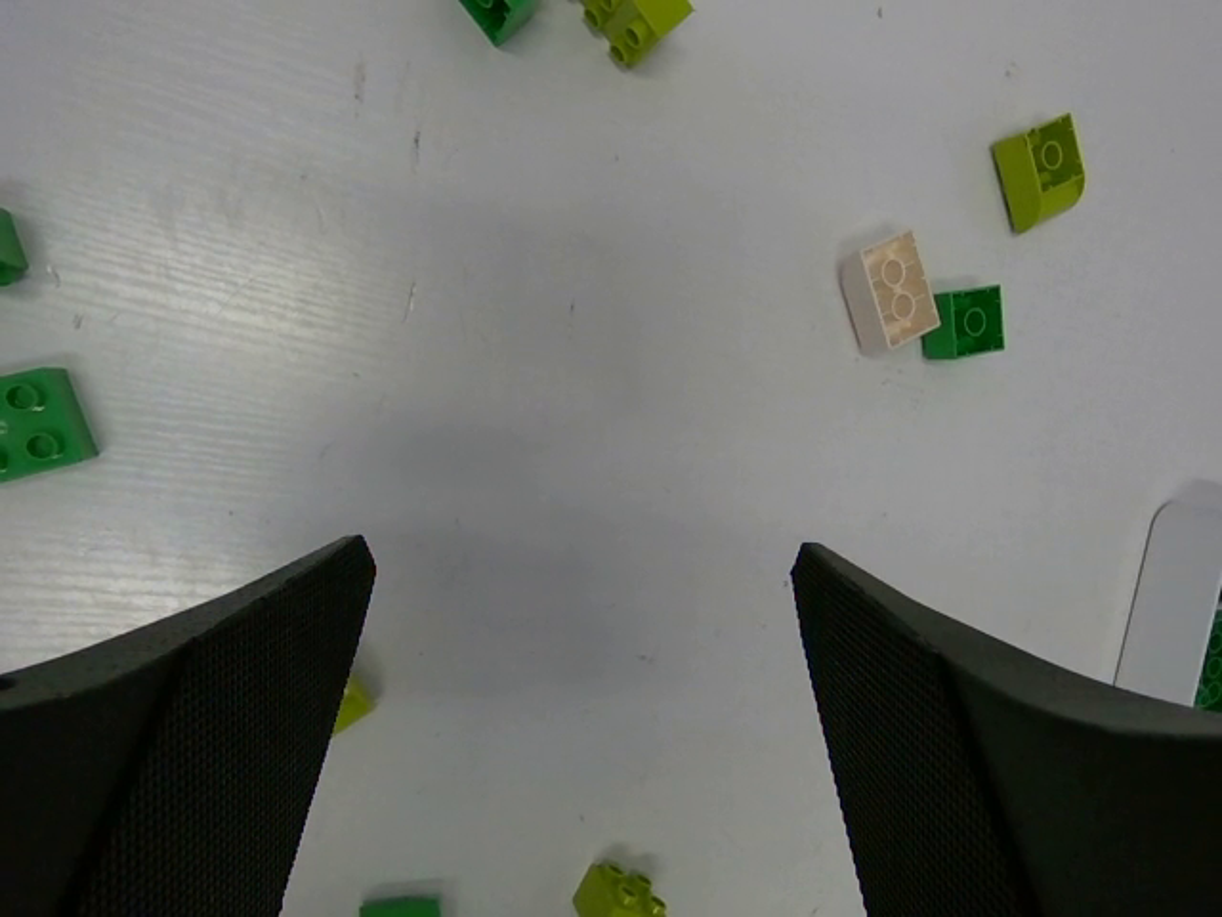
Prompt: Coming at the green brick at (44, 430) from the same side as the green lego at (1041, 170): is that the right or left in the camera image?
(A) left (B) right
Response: (B) right

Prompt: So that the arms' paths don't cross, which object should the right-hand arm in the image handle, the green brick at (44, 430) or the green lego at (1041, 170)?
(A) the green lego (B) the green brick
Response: (A) the green lego

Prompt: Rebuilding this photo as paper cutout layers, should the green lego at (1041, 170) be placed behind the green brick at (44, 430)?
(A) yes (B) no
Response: (A) yes

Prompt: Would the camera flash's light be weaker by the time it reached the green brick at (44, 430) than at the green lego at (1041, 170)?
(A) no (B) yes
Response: (A) no

